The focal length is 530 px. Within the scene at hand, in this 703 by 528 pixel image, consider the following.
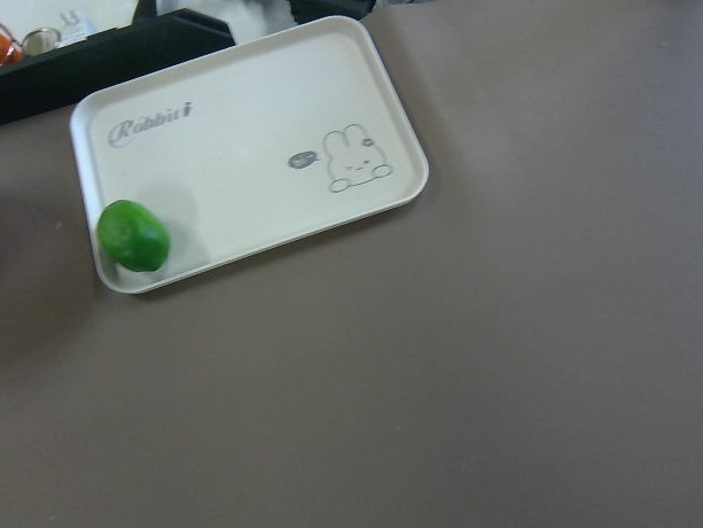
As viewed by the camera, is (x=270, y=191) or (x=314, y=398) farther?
(x=270, y=191)

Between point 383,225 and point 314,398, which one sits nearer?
point 314,398

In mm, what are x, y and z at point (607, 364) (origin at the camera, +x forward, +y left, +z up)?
(420, -202, -79)

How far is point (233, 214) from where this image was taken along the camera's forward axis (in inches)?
19.26

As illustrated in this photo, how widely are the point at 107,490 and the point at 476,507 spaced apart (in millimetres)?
286

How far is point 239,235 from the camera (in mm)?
482

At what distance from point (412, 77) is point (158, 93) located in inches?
10.08

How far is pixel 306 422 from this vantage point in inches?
16.71

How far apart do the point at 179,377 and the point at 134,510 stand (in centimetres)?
10.5

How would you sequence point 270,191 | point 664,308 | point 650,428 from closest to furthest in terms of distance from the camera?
1. point 650,428
2. point 664,308
3. point 270,191

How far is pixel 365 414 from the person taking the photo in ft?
1.39

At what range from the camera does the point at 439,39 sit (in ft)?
1.76

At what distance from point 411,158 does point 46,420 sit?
0.39 metres

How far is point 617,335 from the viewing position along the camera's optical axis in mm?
427

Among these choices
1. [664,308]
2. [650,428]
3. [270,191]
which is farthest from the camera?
[270,191]

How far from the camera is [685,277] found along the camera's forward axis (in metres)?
0.44

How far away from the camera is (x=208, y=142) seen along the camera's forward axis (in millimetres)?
517

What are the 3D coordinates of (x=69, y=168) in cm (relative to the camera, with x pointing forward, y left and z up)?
(52.1, 27.5, 9.4)

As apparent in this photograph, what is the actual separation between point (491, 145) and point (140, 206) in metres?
0.32

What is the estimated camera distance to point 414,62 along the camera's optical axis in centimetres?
52.9

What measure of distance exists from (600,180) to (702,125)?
0.366 ft

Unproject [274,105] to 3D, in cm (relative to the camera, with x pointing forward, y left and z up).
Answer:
(52.6, 7.6, 15.6)

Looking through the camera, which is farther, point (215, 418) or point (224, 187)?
point (224, 187)
